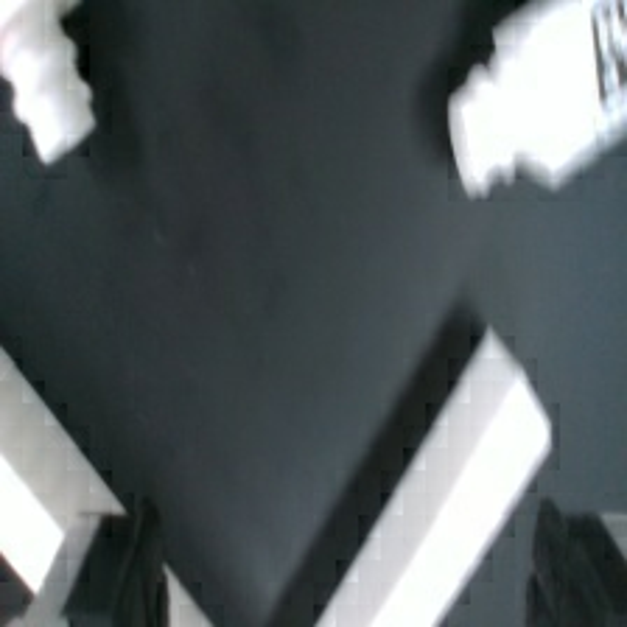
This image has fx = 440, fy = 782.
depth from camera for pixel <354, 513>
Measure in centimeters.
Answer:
21.3 cm
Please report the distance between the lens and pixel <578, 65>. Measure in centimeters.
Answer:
16.0 cm
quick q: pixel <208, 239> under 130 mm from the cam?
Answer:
no
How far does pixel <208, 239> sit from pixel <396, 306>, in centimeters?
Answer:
8.4 cm
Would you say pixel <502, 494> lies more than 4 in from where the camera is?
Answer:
yes
